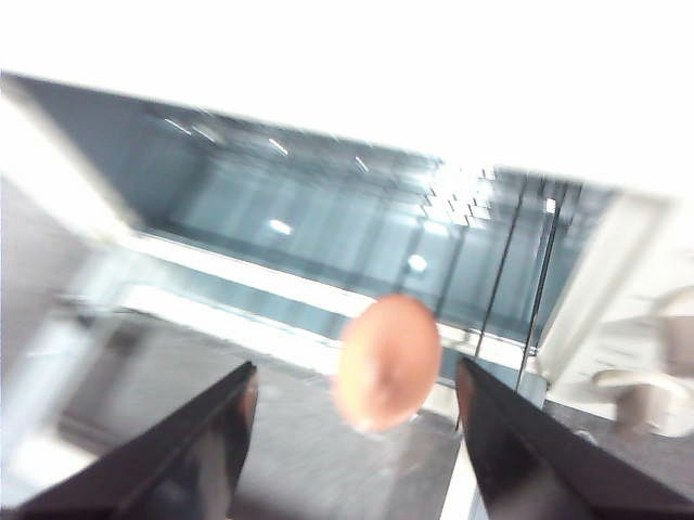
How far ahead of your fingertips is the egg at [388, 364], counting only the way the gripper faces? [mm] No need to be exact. ~79 mm
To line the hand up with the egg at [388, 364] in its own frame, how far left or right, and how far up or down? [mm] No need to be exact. 14 mm to the right, 49 mm down
